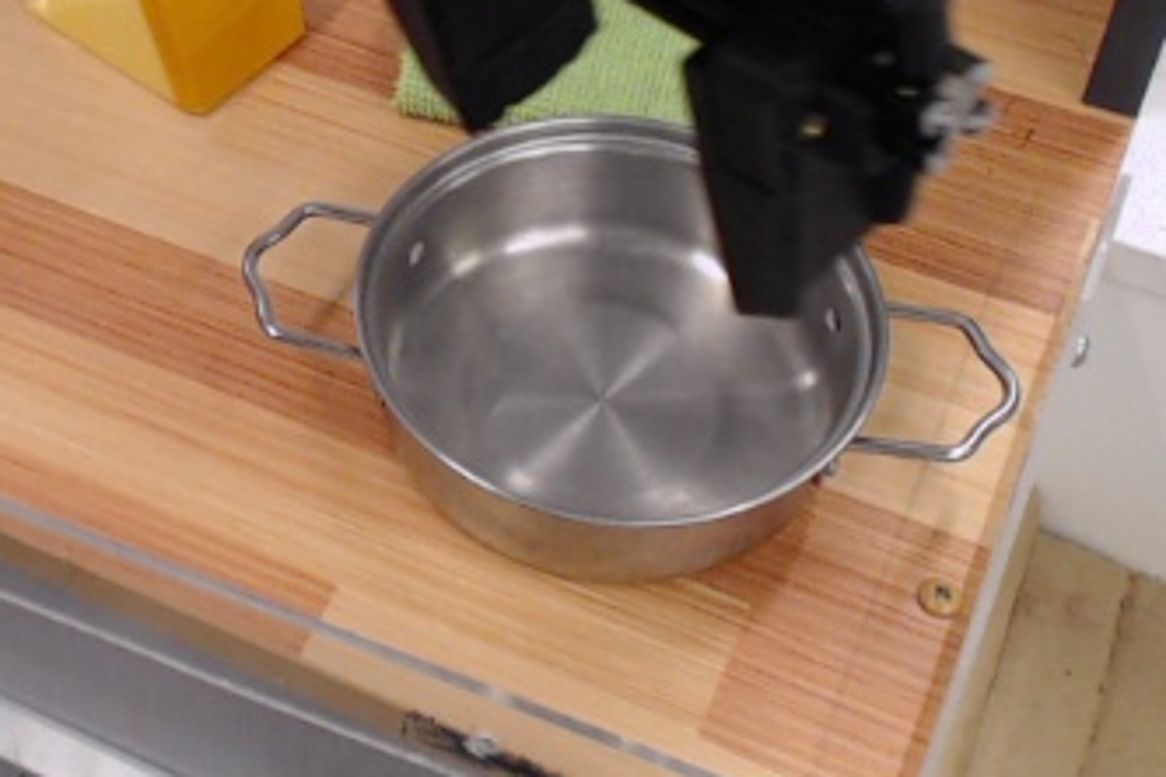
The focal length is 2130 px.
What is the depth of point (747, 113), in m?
0.230
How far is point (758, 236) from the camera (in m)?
0.249
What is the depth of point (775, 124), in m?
0.228
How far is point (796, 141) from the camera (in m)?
0.229
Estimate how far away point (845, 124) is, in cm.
23.4
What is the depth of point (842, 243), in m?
0.266
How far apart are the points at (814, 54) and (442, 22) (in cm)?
7.0
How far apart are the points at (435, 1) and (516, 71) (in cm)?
2.4
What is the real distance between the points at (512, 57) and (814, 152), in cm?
7.3
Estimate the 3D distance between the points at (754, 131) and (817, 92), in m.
0.008
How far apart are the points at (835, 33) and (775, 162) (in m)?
0.017
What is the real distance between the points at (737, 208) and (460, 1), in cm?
5.5
